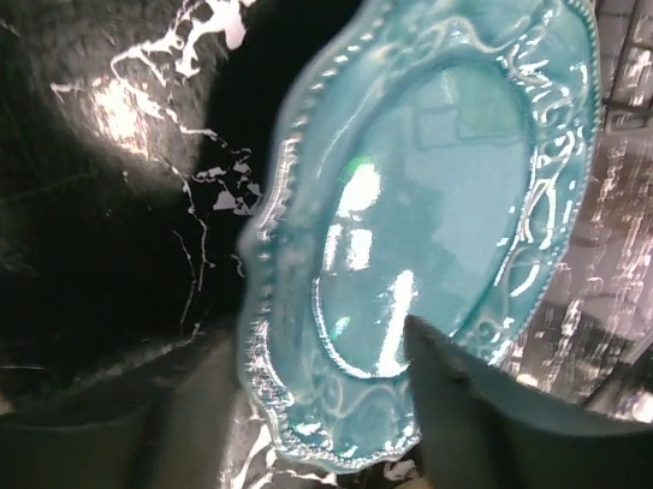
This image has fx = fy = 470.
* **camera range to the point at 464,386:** 86 millimetres.
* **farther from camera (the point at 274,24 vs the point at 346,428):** The point at 346,428.
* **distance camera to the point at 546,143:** 216 millimetres.
